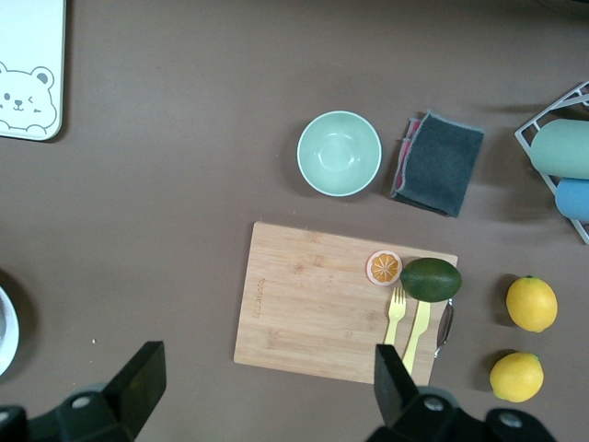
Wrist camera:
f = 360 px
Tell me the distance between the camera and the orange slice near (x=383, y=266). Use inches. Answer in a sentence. The orange slice near (x=383, y=266) is at a depth of 22.2 inches.
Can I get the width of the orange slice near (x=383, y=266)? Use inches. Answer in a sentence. The width across the orange slice near (x=383, y=266) works out to 2.2 inches.
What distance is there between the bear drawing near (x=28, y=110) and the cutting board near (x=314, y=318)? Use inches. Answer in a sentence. The bear drawing near (x=28, y=110) and the cutting board near (x=314, y=318) sit about 21.9 inches from each other.
